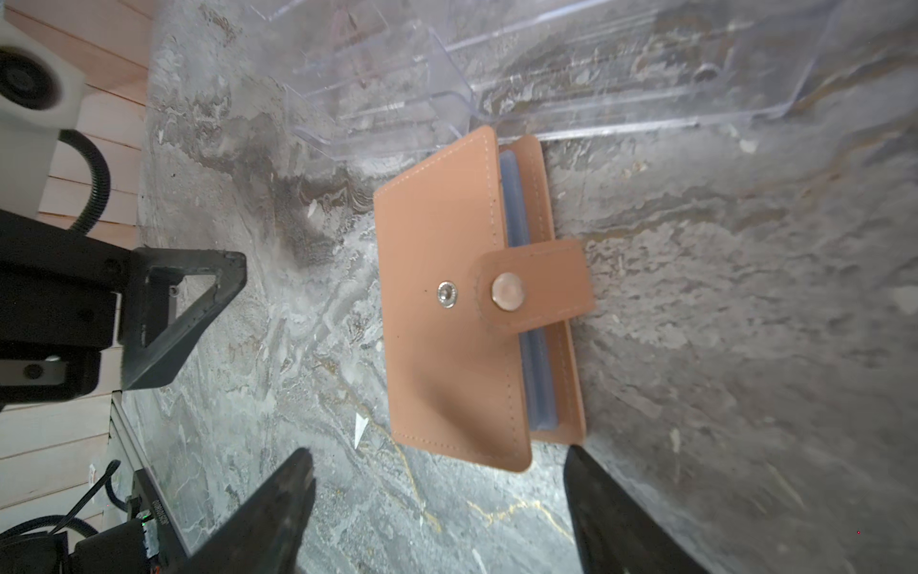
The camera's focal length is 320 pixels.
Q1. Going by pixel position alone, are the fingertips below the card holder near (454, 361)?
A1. yes

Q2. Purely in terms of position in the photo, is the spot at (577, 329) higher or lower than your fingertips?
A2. higher

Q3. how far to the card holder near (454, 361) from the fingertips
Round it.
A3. approx. 3 cm

